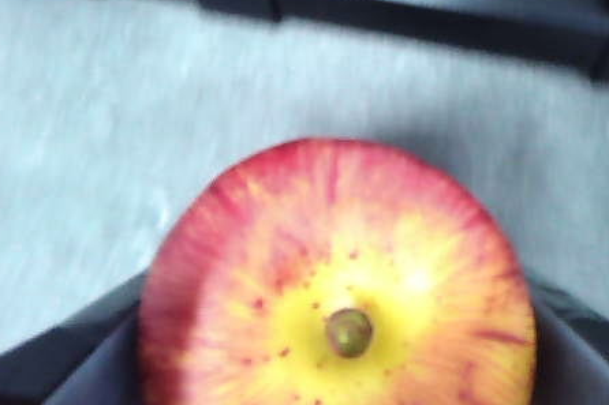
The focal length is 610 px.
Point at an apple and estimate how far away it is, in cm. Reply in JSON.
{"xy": [335, 289], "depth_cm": 9.5}
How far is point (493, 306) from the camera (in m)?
0.094
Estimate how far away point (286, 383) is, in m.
0.090
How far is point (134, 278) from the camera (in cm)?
11.7
